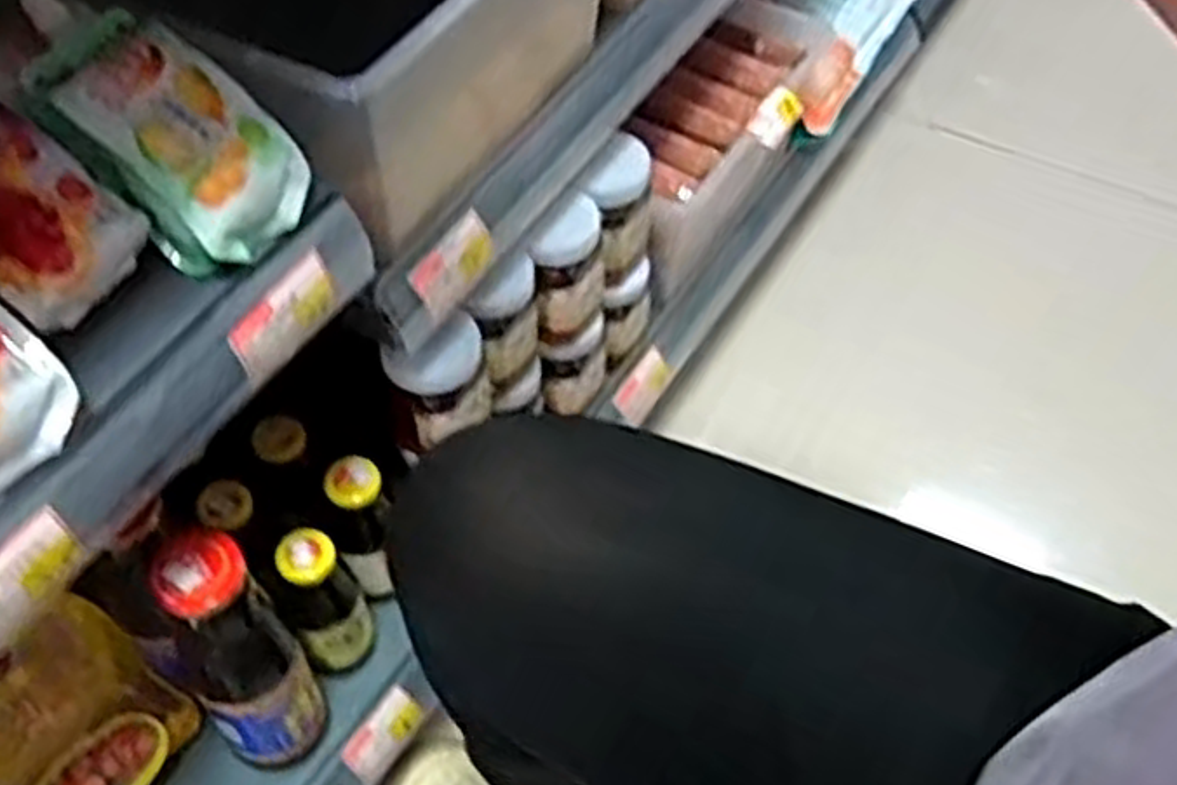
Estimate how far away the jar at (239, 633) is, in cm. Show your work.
Edges: (176, 532), (300, 762)
True size: about 17.4 cm
Size in pixels = sqrt((300 - 176)^2 + (762 - 532)^2) = 261 px
Focal length: about 1100 px
Distance from the camera = focal length * true size / size in pixels = 1100 * 17.4 / 261 = 73.3 cm
